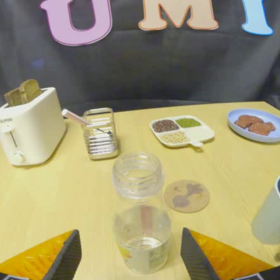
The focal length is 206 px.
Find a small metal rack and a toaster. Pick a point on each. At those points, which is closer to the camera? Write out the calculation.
Small metal rack: pixel (100, 133), depth: about 44.4 cm
Toaster: pixel (29, 125), depth: about 38.6 cm
Compare the depths: 38.6 < 44.4
Answer: toaster
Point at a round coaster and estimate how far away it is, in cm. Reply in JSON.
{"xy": [187, 195], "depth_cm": 35.3}
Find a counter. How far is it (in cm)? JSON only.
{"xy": [31, 203], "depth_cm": 34.6}
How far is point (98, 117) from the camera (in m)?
0.491
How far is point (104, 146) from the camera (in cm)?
44.8
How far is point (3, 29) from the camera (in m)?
0.536
